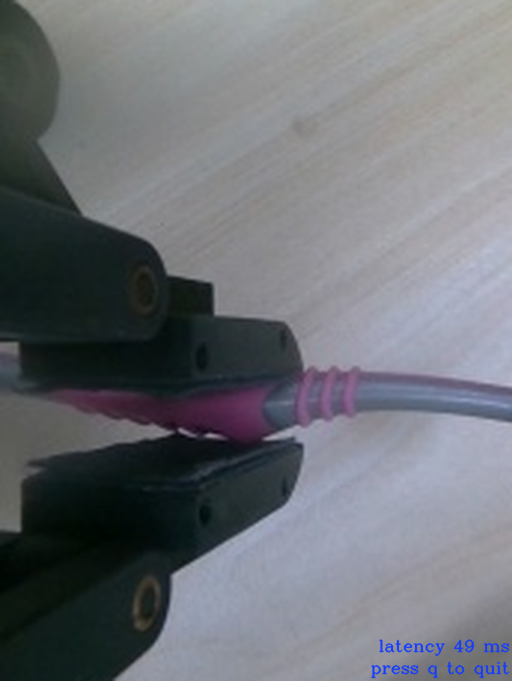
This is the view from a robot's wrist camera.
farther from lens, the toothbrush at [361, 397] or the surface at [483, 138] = surface at [483, 138]
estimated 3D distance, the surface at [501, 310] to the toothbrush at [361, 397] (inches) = 3.3
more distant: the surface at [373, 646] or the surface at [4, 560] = surface at [373, 646]
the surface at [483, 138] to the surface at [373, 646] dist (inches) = 5.3
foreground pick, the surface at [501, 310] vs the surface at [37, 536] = surface at [37, 536]
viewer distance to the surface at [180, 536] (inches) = 3.0
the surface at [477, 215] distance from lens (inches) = 6.6
